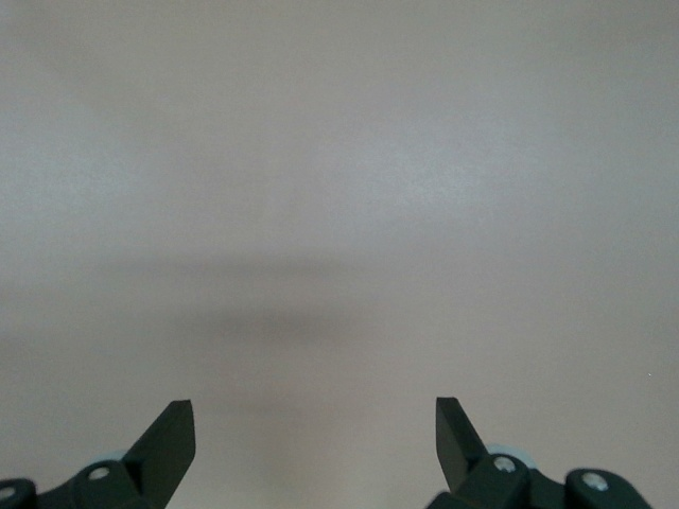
**I need to know if the point at (595, 139) is closer than 1000 millimetres to the camera. Yes or no?**
yes

**How far into the scene is the point at (159, 125), counting from the camera?**
602 millimetres, roughly.

**What's the distance to the point at (230, 451) from the camera position?**
Approximately 647 millimetres.

**What's the z-distance of the point at (520, 492) from the camera?**
That's 95 millimetres.

**Checking: how far is the point at (333, 145) from my camera right now?**
Around 591 millimetres.

**The point at (403, 286) — depth?**
The point at (403, 286) sits about 606 millimetres away.

**please estimate depth for the point at (384, 357)**
Approximately 618 millimetres.

**Judging from the image, how far is the point at (159, 125) from the point at (384, 357)?**
Looks like 480 millimetres.

